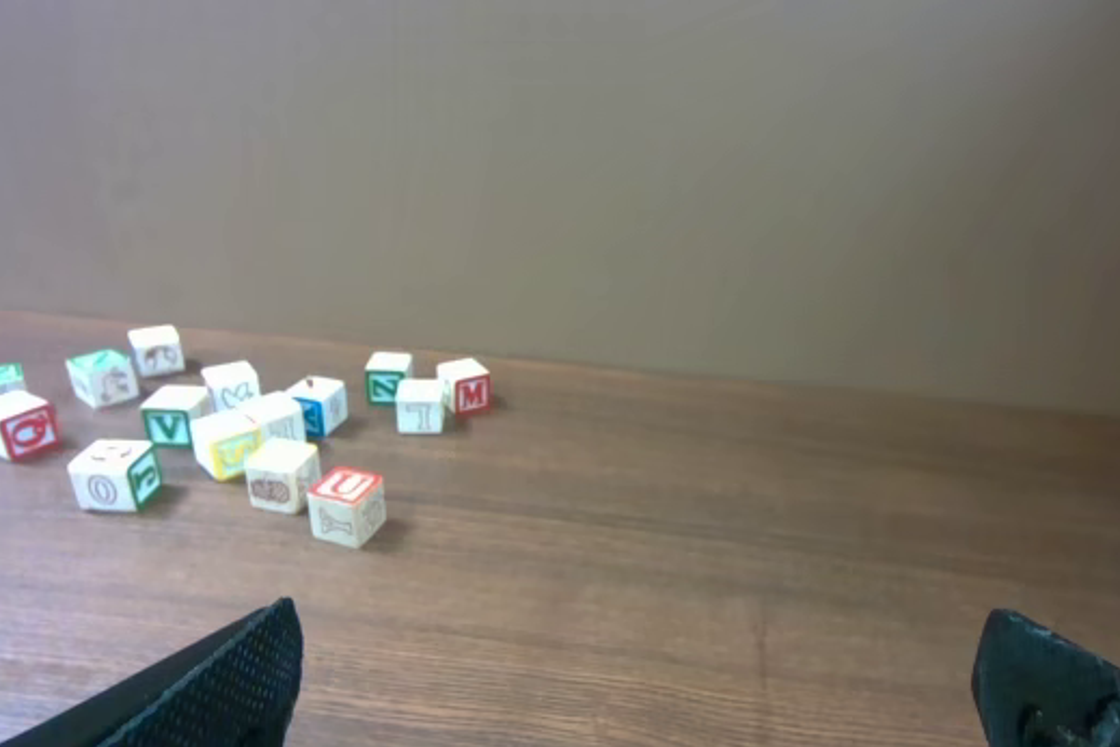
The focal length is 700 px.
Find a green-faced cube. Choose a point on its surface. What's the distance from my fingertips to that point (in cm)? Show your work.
Where the fingertips would meet: at (636, 644), depth ≈ 9.5 cm
Green-faced cube: at (178, 402), depth ≈ 45.4 cm
Ahead = object depth - fingertip depth = 45.4 - 9.5 = 35.9 cm
Right of the fingertips ≈ -30.1 cm
Down from the fingertips ≈ -2.4 cm
Distance = sqrt(ahead^2 + right^2 + down^2) = sqrt(35.9^2 + (-30.1)^2 + (-2.4)^2) = 46.9 cm
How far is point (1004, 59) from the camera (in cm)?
51.8
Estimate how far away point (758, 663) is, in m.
0.34
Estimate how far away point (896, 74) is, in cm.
52.5
